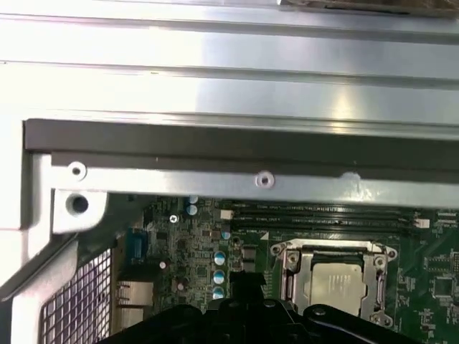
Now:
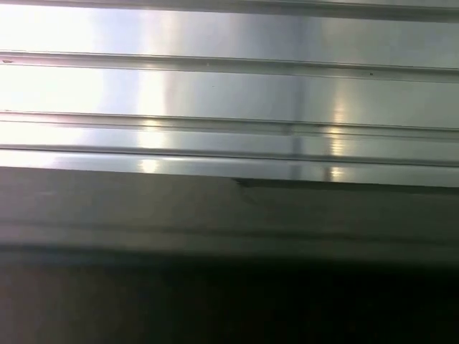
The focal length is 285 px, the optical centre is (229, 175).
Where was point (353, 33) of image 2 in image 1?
[421, 54]
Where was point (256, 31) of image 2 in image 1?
[348, 53]
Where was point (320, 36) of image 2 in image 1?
[396, 57]
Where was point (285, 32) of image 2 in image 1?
[370, 53]
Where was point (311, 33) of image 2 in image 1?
[389, 54]
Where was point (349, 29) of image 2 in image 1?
[418, 51]
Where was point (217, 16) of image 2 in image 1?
[319, 40]
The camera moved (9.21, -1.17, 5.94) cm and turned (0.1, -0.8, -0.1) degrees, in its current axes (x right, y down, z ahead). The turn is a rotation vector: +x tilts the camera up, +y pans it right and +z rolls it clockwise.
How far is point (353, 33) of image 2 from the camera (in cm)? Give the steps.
Match in image 1: (421, 54)
Lens distortion: small
Without the rotation = (421, 54) rotated by (-0.1, 0.8, 0.1) degrees = (427, 54)
Disparity in x = 427 - 353 = 74 px
Pixels from centre = 427 - 229 = 198 px
Depth = (focal length * move right - pixels from centre * move ahead) / disparity = (285 * 9.21 - 198 * 5.94) / 74 = (2624.85 - 1176.12) / 74 = 1448.73 / 74 = 19.6 cm
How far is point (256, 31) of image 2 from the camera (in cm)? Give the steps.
Match in image 1: (348, 53)
Lens distortion: small
Without the rotation = (348, 53) rotated by (-0.1, 0.8, 0.1) degrees = (353, 53)
Disparity in x = 353 - 256 = 97 px
Pixels from centre = 353 - 229 = 124 px
Depth = (focal length * move right - pixels from centre * move ahead) / disparity = (285 * 9.21 - 124 * 5.94) / 97 = (2624.85 - 736.56) / 97 = 1888.29 / 97 = 19.5 cm
